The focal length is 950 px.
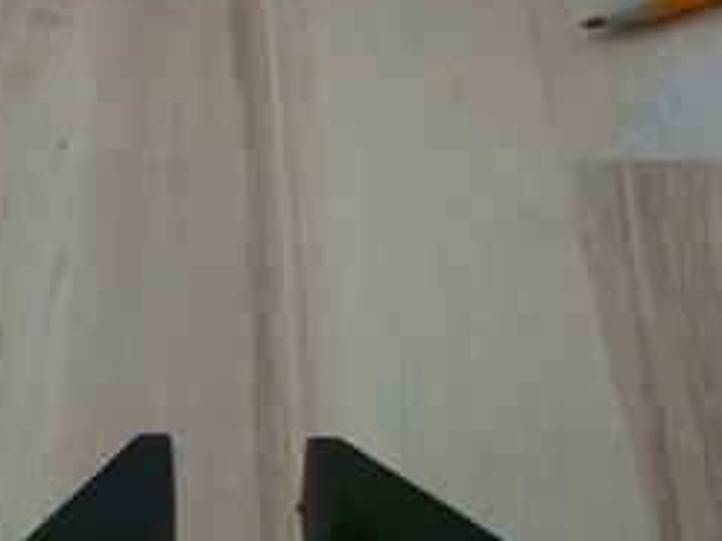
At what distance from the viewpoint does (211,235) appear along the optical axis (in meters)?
0.171

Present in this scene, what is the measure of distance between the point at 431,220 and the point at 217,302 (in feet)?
0.140

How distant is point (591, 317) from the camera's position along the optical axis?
6.77 inches

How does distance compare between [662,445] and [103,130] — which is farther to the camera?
[103,130]

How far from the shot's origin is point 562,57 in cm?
20.8

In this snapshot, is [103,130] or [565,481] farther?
[103,130]

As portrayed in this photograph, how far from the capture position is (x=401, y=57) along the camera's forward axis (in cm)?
20.3

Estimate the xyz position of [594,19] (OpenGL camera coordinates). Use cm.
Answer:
(4.7, 5.2, -21.4)

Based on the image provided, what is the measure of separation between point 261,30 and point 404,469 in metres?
0.101

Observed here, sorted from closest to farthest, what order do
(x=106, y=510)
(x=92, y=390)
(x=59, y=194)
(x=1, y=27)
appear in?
(x=106, y=510)
(x=92, y=390)
(x=59, y=194)
(x=1, y=27)

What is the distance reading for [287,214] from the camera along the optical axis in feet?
0.577

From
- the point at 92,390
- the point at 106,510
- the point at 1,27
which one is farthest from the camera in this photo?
the point at 1,27

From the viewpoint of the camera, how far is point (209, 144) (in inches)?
7.20

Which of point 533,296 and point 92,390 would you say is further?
point 533,296

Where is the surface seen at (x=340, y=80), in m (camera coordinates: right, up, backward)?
(-0.005, 0.038, -0.197)

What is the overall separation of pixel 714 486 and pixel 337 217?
7.4cm

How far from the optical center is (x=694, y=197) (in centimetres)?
19.0

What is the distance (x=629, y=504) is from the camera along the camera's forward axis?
0.153 metres

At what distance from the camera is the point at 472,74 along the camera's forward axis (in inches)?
7.95

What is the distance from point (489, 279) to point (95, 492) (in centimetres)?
10.2

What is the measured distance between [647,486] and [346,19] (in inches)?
4.39

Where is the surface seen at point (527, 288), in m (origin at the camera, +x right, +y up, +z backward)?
(0.027, -0.003, -0.173)

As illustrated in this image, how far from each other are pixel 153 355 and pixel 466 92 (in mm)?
86
